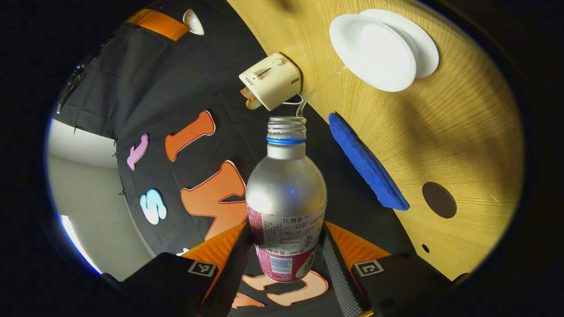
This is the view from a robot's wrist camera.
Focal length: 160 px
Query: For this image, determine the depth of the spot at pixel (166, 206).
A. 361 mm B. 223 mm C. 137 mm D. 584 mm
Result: D.
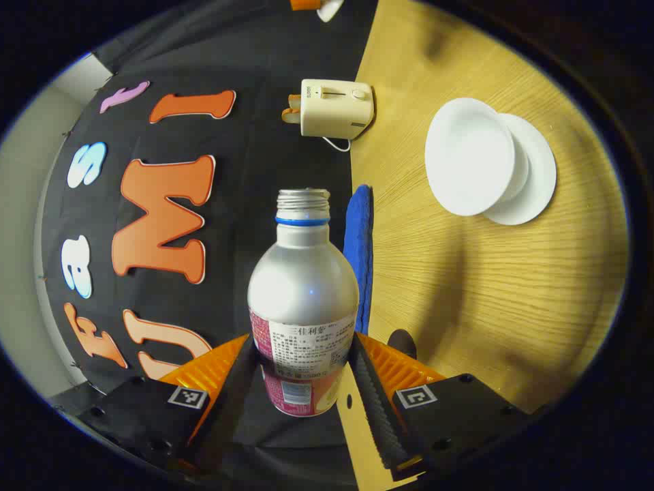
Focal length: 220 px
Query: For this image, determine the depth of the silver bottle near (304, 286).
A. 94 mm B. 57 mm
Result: A.
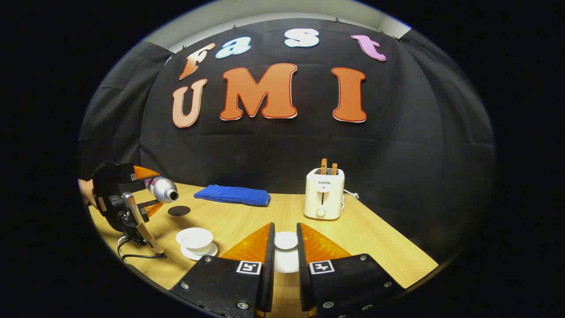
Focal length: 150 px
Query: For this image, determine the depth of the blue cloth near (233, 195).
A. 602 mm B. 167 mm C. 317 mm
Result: A.
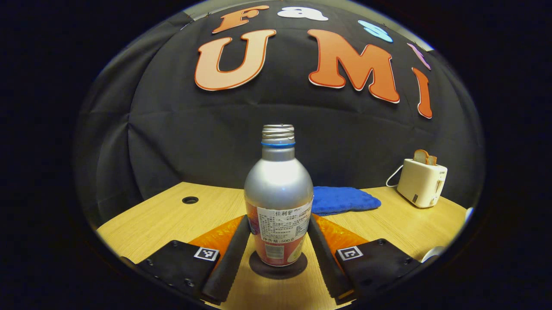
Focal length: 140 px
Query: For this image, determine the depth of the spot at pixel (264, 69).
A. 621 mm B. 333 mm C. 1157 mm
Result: B.
